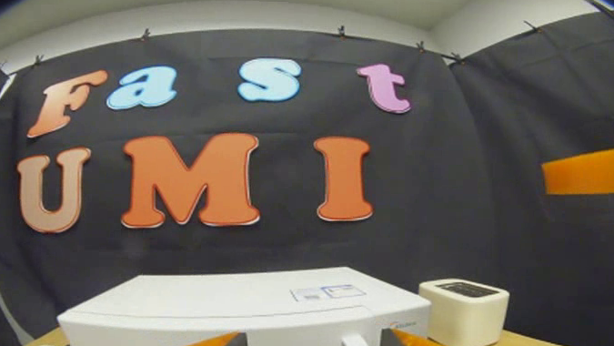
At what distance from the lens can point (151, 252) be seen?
66.2 cm

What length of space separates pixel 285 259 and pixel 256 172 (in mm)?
270

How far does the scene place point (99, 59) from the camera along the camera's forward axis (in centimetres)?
79.0

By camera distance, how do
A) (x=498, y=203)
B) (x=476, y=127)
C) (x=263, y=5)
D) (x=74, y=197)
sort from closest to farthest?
(x=74, y=197) → (x=498, y=203) → (x=476, y=127) → (x=263, y=5)

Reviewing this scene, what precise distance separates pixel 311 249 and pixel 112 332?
1.851 ft

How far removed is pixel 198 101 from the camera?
791 millimetres

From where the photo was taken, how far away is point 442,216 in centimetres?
77.9

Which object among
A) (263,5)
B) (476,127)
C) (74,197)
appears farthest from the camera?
(263,5)

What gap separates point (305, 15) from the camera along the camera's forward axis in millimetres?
1219

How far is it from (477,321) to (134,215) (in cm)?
82.2

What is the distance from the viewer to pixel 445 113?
0.930 metres

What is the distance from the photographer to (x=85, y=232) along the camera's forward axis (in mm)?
622

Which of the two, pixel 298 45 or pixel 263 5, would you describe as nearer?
pixel 298 45

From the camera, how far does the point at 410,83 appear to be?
0.978 metres

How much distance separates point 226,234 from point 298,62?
2.125 ft

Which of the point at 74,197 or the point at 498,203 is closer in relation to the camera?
the point at 74,197

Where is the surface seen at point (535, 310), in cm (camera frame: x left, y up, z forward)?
(-70.9, -43.1, 58.5)

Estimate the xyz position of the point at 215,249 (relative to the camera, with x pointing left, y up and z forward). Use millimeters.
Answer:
(236, -217, 690)

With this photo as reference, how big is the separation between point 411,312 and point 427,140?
28.66 inches

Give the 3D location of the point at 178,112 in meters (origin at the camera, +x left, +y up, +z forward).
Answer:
(0.364, 0.211, 0.771)

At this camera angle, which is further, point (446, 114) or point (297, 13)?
point (297, 13)

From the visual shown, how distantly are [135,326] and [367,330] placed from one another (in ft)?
0.781

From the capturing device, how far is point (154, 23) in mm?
1003
